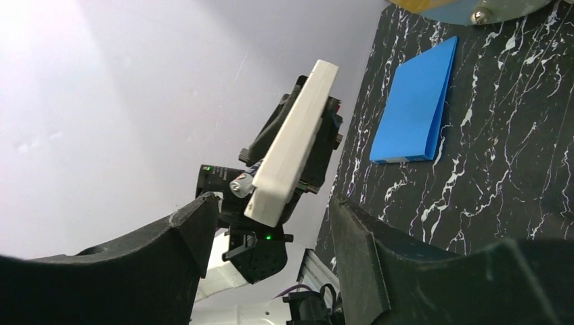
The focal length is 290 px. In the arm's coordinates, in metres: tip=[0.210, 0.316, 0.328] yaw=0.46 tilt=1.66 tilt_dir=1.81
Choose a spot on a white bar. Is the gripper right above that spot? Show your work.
White bar: pixel (277, 175)
Going straight down, the gripper lands at: (272, 200)
Offset right in the picture ≈ 0.011 m
Offset up in the picture ≈ 0.007 m
Picture right, in the arm's axes = (cos(yaw), sin(yaw)) = (cos(0.46), sin(0.46)) = (0.896, 0.444)
Picture up, in the arm's axes = (-sin(yaw), cos(yaw)) = (-0.444, 0.896)
Move = offset right · picture right + offset up · picture up = 0.011 · (0.896, 0.444) + 0.007 · (-0.444, 0.896) = (0.007, 0.011) m
New position = tip + move = (0.210, 0.316) + (0.007, 0.011) = (0.217, 0.327) m
Length of the move = √(0.007² + 0.011²) = 0.013 m
Lined up (within 0.02 m)? 0.013 < 0.02, so yes
